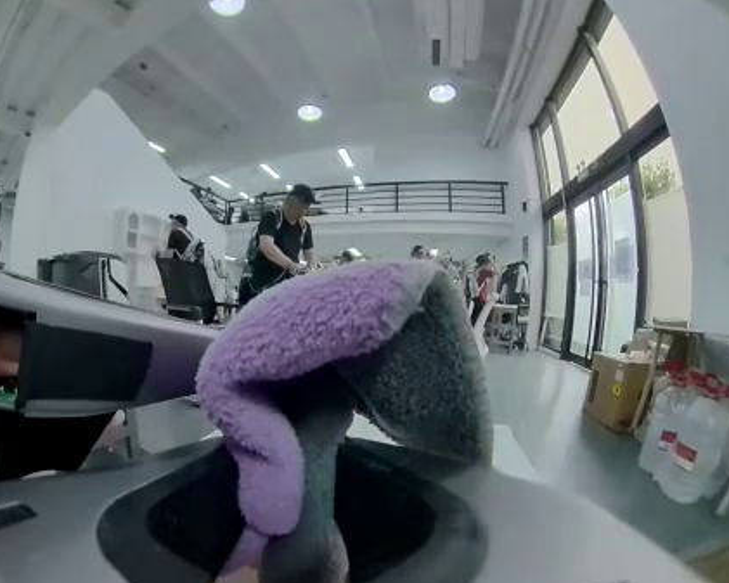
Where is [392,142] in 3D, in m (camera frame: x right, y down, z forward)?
(0.750, -3.390, 5.732)

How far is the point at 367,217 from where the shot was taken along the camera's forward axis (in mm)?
5893

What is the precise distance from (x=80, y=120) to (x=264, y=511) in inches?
166.50

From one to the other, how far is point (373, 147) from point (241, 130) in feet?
9.904

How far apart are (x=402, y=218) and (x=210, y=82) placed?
4.814 metres

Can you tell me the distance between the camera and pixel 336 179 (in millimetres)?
5942

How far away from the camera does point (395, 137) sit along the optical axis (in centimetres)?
566.3

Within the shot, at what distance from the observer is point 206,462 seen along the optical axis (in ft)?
0.183

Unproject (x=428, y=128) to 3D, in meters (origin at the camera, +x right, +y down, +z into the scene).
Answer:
(1.526, -3.513, 5.388)

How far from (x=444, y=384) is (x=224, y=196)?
7.247 m

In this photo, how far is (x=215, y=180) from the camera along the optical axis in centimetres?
549.1

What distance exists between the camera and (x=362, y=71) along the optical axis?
13.170ft

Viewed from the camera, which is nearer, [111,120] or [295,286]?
[295,286]

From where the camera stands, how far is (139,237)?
2813 millimetres

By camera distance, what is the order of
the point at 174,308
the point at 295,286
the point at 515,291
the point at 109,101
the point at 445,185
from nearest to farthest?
1. the point at 295,286
2. the point at 174,308
3. the point at 109,101
4. the point at 515,291
5. the point at 445,185

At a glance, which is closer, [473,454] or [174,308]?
[473,454]

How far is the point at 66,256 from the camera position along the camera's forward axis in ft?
4.210
